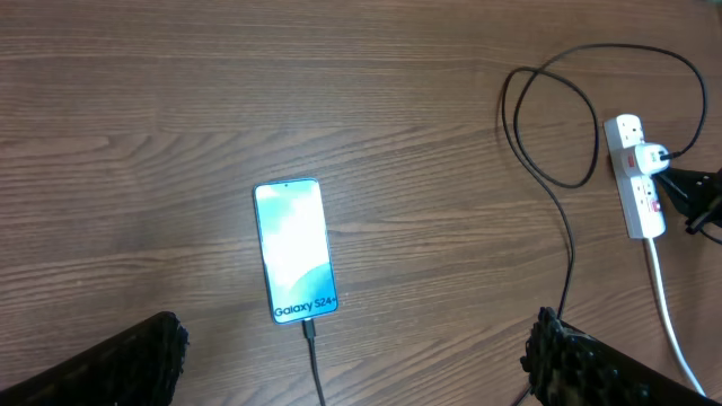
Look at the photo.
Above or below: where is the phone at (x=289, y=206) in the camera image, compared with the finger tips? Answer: above
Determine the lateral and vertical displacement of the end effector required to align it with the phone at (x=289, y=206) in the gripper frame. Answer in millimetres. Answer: 84 mm to the left, 118 mm down
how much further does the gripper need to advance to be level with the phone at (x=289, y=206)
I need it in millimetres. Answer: around 308 mm
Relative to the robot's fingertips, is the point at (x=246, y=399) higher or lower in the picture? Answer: lower
